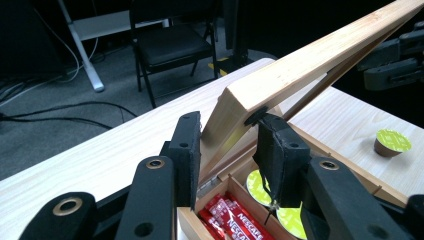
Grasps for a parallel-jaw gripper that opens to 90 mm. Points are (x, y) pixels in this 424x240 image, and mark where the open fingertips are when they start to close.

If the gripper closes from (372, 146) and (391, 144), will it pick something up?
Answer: No

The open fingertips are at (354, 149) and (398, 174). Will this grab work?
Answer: No

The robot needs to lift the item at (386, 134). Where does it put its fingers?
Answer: [[365, 138], [407, 162]]

